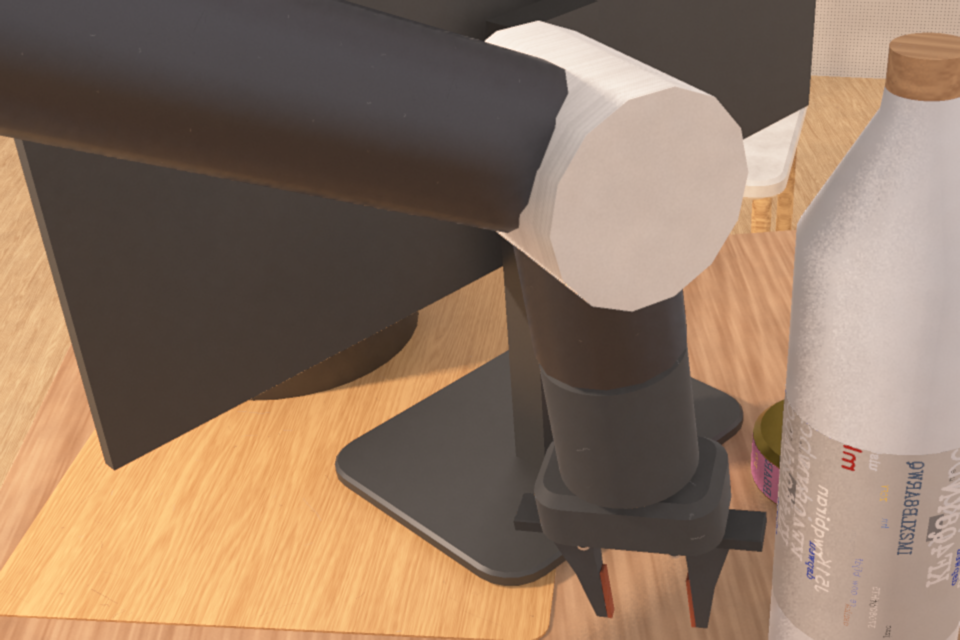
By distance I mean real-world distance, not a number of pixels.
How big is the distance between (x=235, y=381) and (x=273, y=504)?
18.3 centimetres

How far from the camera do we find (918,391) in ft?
1.607

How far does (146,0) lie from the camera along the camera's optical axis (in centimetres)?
28.2

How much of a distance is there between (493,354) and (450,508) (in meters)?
0.179

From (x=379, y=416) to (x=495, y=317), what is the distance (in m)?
0.140

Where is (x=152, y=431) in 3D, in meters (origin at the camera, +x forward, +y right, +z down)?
(0.564, -0.148, 0.050)

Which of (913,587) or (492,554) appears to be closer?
(913,587)

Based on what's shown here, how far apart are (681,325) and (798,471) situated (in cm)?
16.9

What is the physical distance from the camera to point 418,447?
2.534ft

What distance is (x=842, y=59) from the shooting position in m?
3.308

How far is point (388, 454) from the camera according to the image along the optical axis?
768 millimetres

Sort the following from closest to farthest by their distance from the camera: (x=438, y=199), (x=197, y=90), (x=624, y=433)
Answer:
(x=197, y=90) → (x=438, y=199) → (x=624, y=433)

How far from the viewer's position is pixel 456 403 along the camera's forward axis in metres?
0.810

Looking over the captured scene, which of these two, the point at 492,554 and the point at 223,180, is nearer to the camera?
the point at 223,180

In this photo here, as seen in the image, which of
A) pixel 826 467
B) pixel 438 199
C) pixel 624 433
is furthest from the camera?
pixel 826 467

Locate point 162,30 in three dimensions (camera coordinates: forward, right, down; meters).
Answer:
(0.283, -0.072, -0.066)

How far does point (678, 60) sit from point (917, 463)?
1.050 ft

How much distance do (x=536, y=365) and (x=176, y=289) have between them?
232 mm

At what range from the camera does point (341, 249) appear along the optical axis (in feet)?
1.987

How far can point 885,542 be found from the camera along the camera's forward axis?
53.1 cm

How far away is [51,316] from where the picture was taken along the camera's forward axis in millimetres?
2519

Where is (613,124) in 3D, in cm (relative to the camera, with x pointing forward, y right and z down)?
(33.8, 3.6, -5.3)

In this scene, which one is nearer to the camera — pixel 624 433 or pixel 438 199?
pixel 438 199
